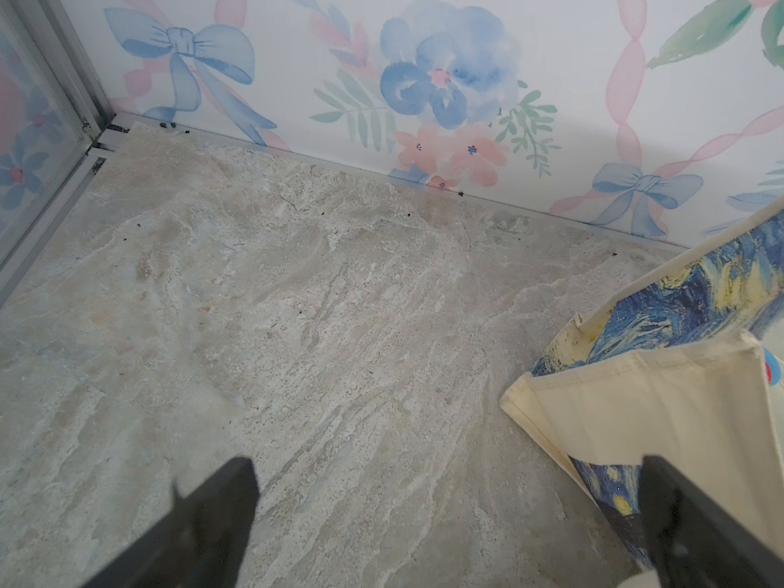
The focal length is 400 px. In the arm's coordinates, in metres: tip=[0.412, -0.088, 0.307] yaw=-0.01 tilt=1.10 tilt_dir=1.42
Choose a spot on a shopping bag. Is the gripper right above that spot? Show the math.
Shopping bag: at (660, 393)
Where the gripper would land: (355, 525)
Offset right in the image ≈ 0.147 m
Offset up in the image ≈ 0.050 m
Image right, in the arm's axes = (cos(yaw), sin(yaw)) = (cos(-0.01), sin(-0.01)) = (1.000, -0.010)
Image up, in the arm's axes = (-sin(yaw), cos(yaw)) = (0.010, 1.000)
Move = offset right × image right + offset up × image up = 0.147 × (1.000, -0.010) + 0.050 × (0.010, 1.000) = (0.147, 0.049) m
Target = tip + move = (0.412, -0.088) + (0.147, 0.049) = (0.559, -0.039) m
Length of the move = √(0.147² + 0.049²) = 0.155 m
Lined up (within 0.02 m)? 0.155 ≥ 0.02, so no
